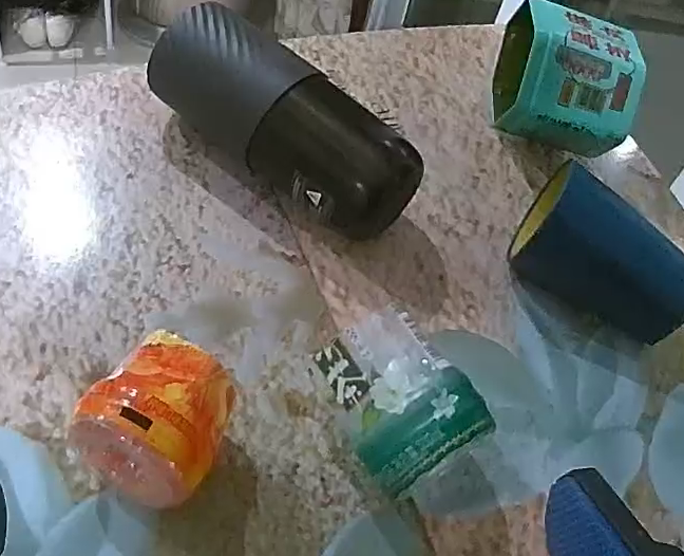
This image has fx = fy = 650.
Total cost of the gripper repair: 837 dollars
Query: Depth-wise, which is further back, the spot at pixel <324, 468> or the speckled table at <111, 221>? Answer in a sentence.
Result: The more distant is the speckled table at <111, 221>.
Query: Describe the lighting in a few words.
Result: Indoor light with a bright glare spot
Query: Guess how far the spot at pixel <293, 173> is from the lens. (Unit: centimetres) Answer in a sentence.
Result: I'd say 37.0 cm.
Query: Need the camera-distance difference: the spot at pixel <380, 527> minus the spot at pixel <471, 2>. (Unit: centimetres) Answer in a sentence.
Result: My estimate is -146.9 cm.
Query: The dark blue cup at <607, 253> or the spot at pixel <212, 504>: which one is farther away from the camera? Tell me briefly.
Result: the dark blue cup at <607, 253>
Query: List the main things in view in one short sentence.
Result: There is a black bottle, a teal carton, a dark blue cup, an orange container and a clear and green plastic container.
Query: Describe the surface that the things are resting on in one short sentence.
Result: They are on a shiny, speckled pinkish-beige tabletop with pale blue petal-like patterns.
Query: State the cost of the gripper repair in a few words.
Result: 837 dollars
